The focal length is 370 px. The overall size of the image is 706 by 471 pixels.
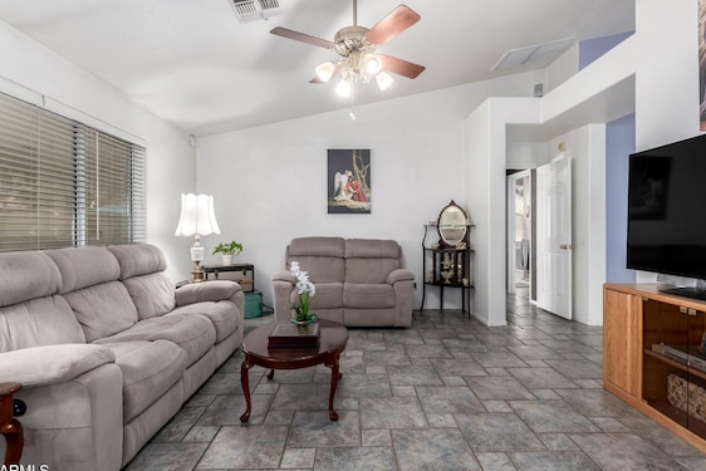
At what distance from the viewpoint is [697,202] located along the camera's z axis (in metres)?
1.98

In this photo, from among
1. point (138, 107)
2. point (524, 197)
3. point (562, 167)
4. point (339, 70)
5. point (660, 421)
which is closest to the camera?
point (660, 421)

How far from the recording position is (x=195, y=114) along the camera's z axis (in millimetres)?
4293

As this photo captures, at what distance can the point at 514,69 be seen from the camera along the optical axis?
4.84 meters

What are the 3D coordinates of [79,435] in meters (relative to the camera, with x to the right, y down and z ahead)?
(-1.08, 0.79, 1.51)

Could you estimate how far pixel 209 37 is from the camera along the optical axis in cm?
278

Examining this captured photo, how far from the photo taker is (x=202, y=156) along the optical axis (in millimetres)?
5242

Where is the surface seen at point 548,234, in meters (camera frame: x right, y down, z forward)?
(2.62, -0.02, 4.86)

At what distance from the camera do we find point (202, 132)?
5049mm

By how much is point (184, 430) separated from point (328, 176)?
3.67m

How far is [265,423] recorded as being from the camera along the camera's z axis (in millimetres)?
2218

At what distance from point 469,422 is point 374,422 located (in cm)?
56

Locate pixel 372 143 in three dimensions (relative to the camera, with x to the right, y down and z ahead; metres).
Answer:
(0.28, -1.32, 5.20)

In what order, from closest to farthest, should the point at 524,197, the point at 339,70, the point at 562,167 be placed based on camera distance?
the point at 339,70, the point at 562,167, the point at 524,197

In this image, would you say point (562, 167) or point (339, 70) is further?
point (562, 167)

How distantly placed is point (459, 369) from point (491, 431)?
0.91m

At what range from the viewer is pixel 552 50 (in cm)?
424

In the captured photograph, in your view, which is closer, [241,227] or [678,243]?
[678,243]

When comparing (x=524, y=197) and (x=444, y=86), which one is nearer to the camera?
(x=444, y=86)

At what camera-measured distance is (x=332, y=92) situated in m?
4.39

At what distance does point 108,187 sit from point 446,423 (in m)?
3.42

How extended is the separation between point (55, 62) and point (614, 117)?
5.13 m

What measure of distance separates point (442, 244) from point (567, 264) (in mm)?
1527
